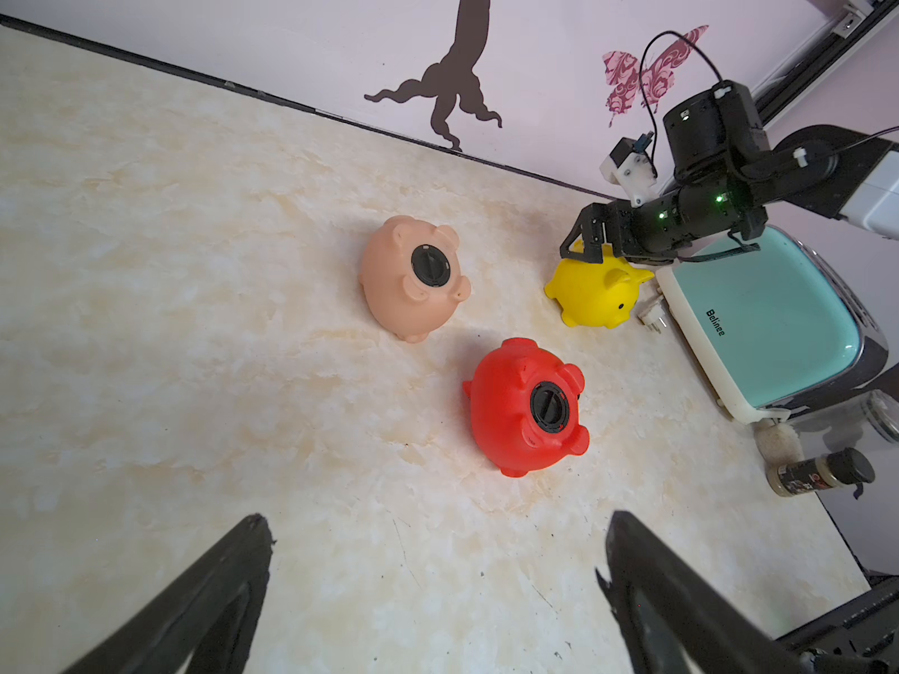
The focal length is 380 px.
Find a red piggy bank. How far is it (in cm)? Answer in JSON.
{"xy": [522, 389], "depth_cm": 33.2}
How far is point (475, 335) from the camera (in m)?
0.471
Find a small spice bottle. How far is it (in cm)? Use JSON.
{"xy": [840, 469], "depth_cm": 48.6}
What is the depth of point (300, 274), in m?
0.420
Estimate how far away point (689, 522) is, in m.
0.452
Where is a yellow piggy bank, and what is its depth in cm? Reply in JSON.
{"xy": [596, 291], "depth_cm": 49.4}
